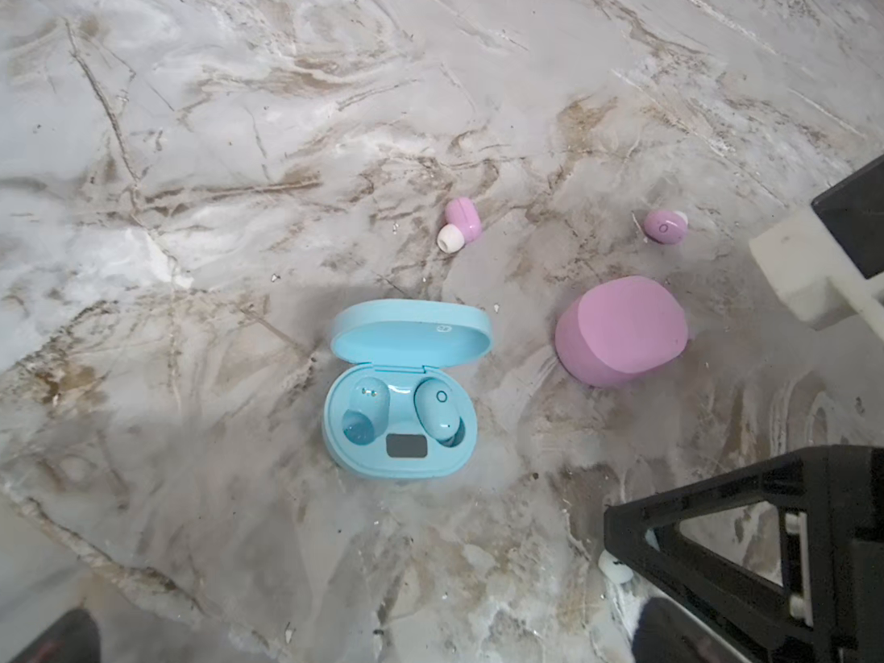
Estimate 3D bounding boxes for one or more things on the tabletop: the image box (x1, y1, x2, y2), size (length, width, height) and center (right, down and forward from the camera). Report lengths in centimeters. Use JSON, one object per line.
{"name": "light blue earbud case", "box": [322, 299, 492, 479], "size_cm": [5.8, 4.9, 5.2], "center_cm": [-1.2, 2.3, 19.6]}

